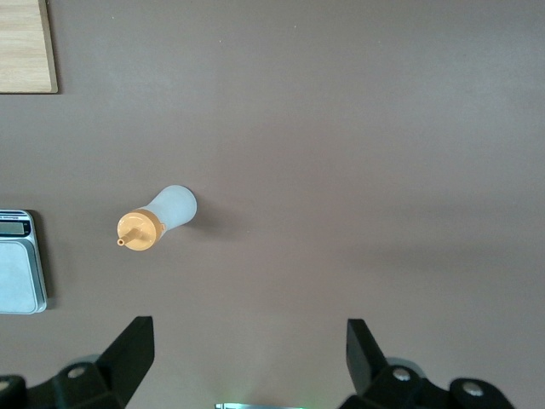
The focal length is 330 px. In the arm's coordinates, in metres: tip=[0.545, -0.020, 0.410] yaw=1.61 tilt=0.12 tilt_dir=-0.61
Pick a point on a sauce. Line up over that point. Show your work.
Sauce: pixel (160, 221)
Spot straight below the gripper: (282, 190)
Gap right in the picture: about -0.160 m
Gap up in the picture: about -0.019 m
Picture right, in the arm's axes = (cos(yaw), sin(yaw)) = (cos(1.61), sin(1.61)) = (-0.039, 0.999)
Picture up, in the arm's axes = (-sin(yaw), cos(yaw)) = (-0.999, -0.039)
Move = gap right * picture right + gap up * picture up = -0.160 * (-0.039, 0.999) + (-0.019) * (-0.999, -0.039) = (0.025, -0.159) m
New position = tip + move = (0.545, -0.020) + (0.025, -0.159) = (0.570, -0.179) m
Length of the move = sqrt(0.025^2 + (-0.159)^2) = 0.161 m
Lined up to begin with (within 0.02 m)? 0.161 >= 0.02, so no
